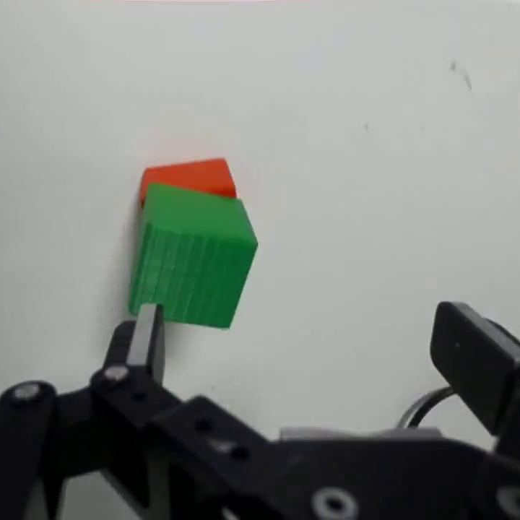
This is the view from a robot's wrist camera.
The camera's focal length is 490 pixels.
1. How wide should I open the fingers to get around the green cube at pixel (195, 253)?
0.049 m
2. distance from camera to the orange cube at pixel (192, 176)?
0.273 m
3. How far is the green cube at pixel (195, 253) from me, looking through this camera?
0.213 m
